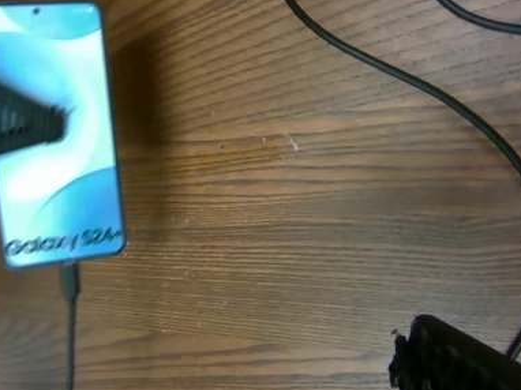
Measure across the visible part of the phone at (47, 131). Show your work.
Physical span ~ 15.3 cm
Endpoints: (32, 5), (64, 262)
Span in the image = sqrt((64 - 32)**2 + (262 - 5)**2) = 259 px
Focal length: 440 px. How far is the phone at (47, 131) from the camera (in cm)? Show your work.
Depth = focal length * physical span / span in the image = 440 * 15.3 / 259 = 26.0 cm
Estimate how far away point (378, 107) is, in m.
0.272
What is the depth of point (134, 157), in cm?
36.6
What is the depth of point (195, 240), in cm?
34.9
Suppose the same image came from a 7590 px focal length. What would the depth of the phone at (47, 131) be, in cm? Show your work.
Depth = focal length * physical span / span in the image = 7590 * 15.3 / 259 = 448.4 cm
